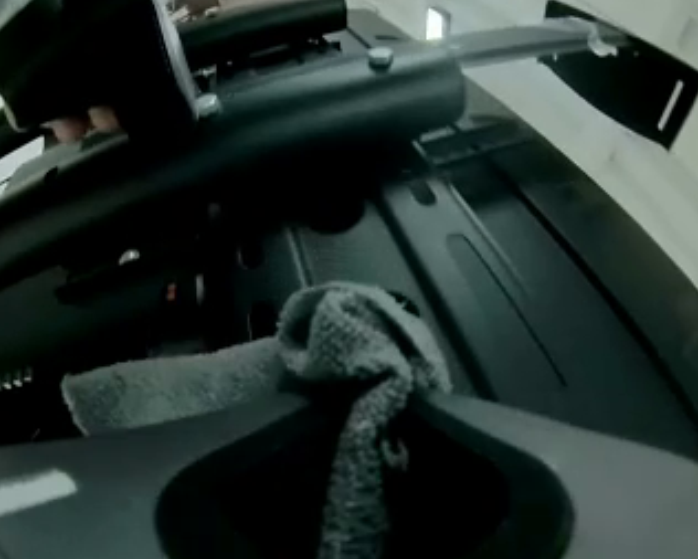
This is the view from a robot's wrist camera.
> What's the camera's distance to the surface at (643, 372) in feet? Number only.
0.6
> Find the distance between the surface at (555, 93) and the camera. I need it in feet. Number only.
4.8
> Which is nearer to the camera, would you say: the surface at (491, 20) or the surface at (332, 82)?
surface at (332, 82)
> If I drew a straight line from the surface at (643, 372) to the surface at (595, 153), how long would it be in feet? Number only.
5.5
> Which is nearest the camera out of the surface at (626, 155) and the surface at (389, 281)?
surface at (389, 281)
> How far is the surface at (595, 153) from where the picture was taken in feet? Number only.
4.3
